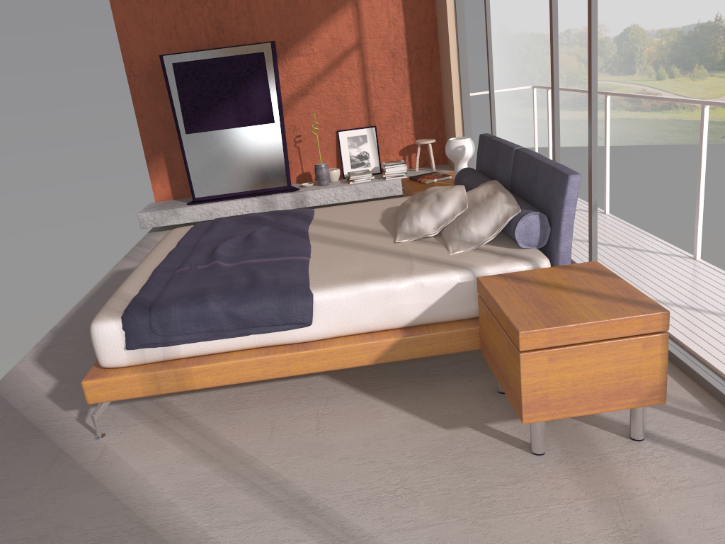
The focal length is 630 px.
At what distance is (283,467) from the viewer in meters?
2.61

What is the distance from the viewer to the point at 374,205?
14.8 ft

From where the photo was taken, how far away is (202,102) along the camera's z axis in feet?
21.9

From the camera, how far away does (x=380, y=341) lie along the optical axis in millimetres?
2963

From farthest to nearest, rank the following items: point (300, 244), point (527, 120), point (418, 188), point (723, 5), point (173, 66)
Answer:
point (527, 120) → point (723, 5) → point (173, 66) → point (418, 188) → point (300, 244)

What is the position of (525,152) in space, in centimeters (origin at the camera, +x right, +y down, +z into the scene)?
(92, -67, 355)

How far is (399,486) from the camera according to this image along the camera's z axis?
2.41 metres

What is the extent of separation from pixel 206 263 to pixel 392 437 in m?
1.45

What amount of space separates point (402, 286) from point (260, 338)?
72 centimetres

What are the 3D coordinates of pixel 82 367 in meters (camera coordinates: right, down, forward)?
(-1.70, 0.58, 3.81)

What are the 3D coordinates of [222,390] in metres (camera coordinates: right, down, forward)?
(-0.74, 0.63, 3.32)

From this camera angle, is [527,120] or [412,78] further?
[527,120]

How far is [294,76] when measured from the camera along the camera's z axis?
7.06 m

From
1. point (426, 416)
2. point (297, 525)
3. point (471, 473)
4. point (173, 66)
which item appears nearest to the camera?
point (297, 525)

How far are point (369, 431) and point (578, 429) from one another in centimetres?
89

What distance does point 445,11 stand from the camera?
21.3ft

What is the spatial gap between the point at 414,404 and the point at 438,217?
1113 mm

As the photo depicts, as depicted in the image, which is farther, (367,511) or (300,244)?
(300,244)

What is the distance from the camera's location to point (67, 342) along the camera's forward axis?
4.23 m

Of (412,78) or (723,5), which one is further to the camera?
(723,5)

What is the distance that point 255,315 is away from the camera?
2899mm

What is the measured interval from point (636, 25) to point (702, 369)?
20922 mm

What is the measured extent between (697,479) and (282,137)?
548 cm
